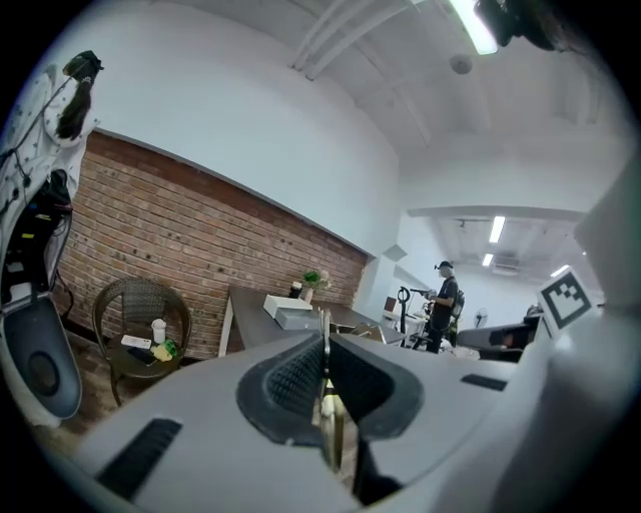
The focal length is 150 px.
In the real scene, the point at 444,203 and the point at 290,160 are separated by one hundred sixty-six centimetres, point to point.
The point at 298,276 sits one hundred thirty-three centimetres from the camera.
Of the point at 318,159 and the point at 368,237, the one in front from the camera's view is the point at 318,159.
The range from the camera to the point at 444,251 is four hundred seven centimetres.
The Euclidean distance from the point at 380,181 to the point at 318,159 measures ninety-two centimetres.
